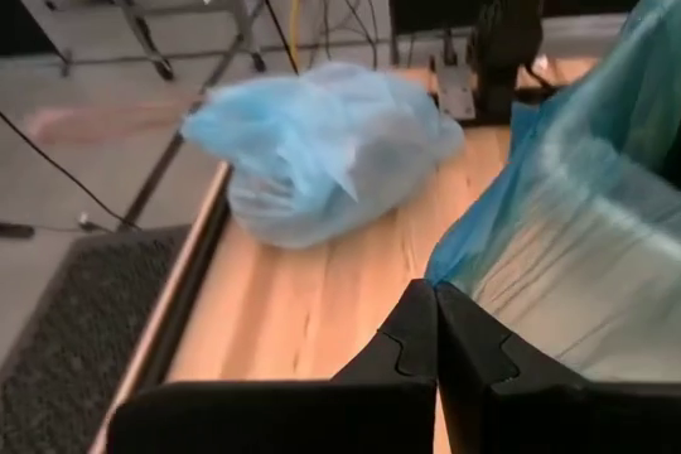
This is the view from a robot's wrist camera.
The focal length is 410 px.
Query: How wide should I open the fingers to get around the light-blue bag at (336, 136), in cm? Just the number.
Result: 24.5
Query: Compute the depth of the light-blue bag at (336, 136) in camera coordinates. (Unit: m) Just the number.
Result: 0.426
